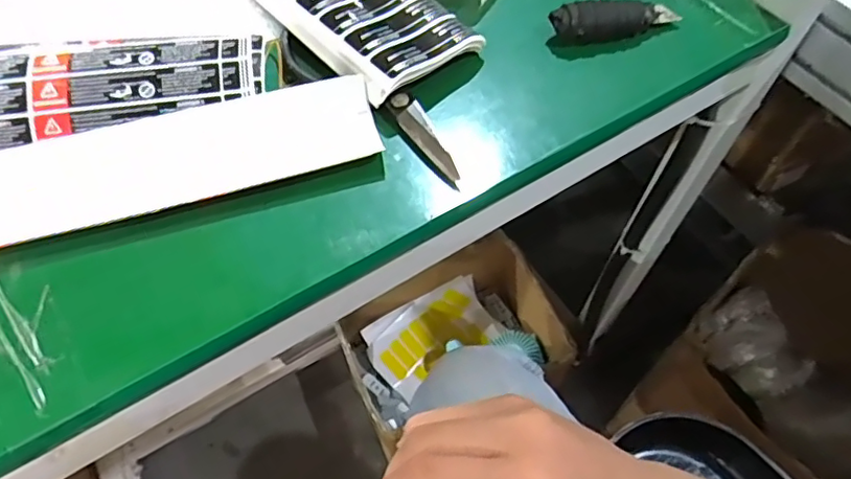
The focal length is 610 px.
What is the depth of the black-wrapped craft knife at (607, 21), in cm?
44.5
